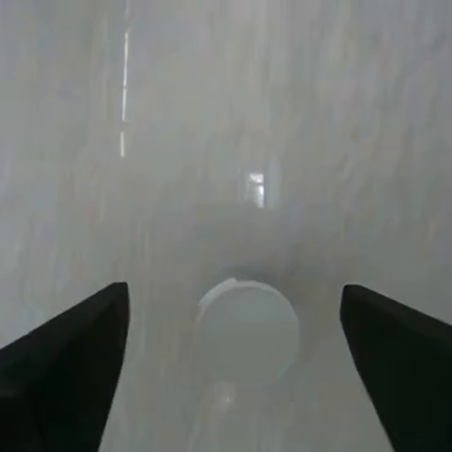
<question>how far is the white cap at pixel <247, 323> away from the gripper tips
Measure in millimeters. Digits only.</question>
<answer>12</answer>
